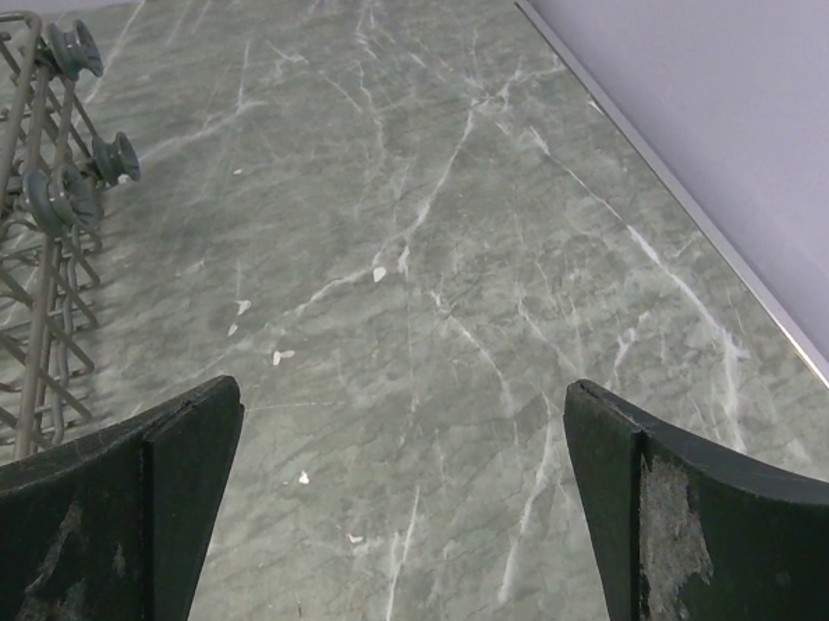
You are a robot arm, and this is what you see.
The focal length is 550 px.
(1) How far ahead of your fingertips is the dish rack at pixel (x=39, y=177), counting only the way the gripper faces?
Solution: approx. 11.8 centimetres
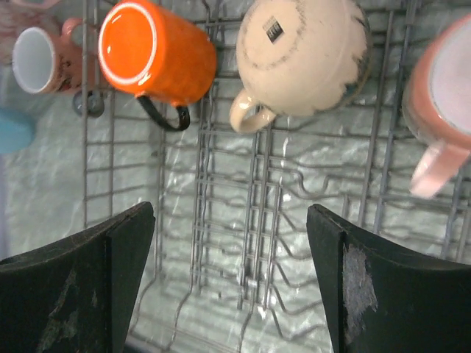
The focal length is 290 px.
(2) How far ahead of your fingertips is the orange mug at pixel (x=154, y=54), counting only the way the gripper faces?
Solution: approx. 15.2 centimetres
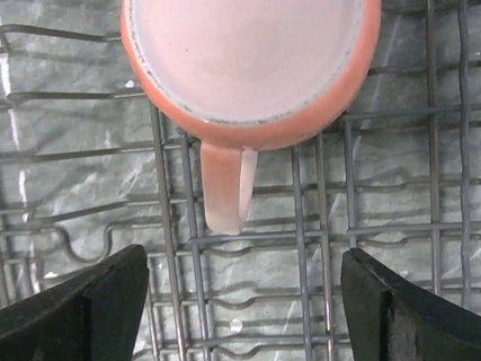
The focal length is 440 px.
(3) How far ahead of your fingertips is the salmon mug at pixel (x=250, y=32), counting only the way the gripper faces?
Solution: approx. 3.9 centimetres
